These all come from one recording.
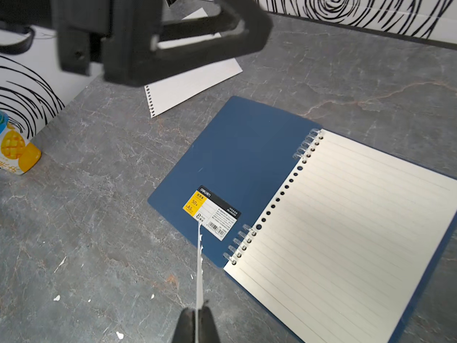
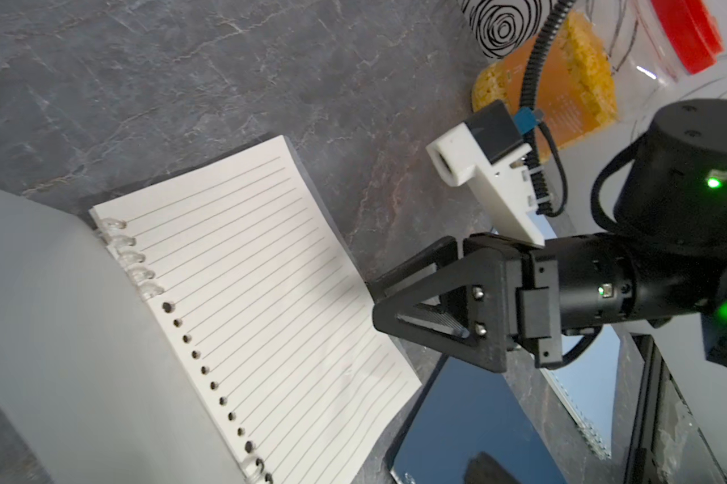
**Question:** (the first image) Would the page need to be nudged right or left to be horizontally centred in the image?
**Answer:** Left

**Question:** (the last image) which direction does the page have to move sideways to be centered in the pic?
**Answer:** Right

